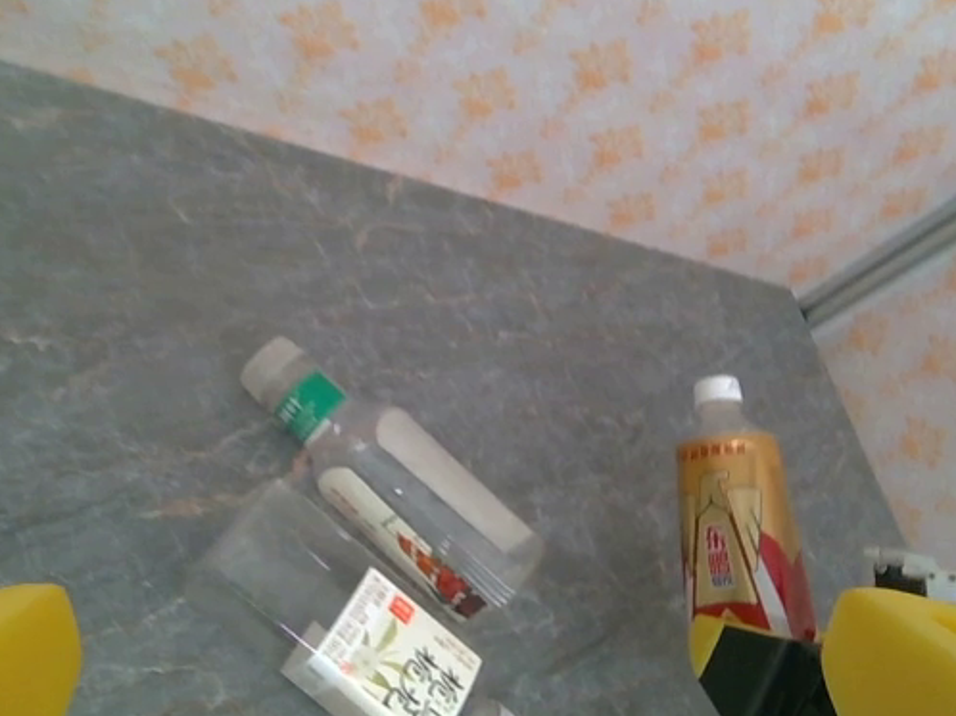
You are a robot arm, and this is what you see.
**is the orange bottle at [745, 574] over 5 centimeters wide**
Yes

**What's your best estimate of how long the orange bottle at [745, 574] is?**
16.3 centimeters

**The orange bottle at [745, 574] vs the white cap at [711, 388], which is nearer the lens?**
The orange bottle

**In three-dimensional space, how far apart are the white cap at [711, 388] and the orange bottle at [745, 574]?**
12.8 centimeters

